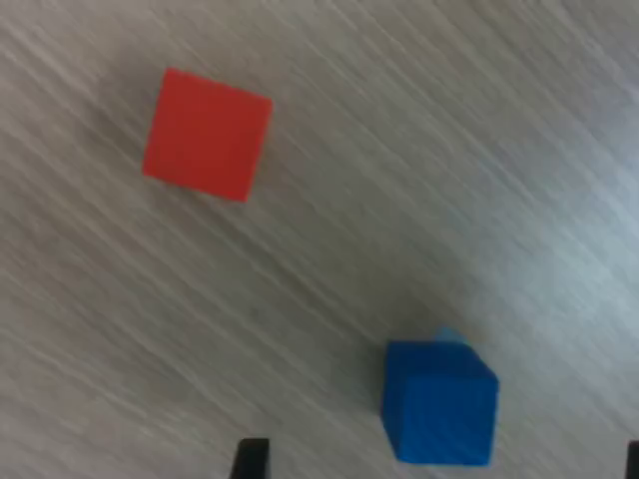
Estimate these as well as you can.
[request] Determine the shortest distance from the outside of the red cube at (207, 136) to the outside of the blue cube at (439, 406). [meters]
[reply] 0.06
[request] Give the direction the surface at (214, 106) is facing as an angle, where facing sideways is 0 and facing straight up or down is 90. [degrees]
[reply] 88
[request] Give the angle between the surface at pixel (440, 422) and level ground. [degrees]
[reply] 1
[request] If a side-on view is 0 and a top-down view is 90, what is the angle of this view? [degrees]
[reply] 78
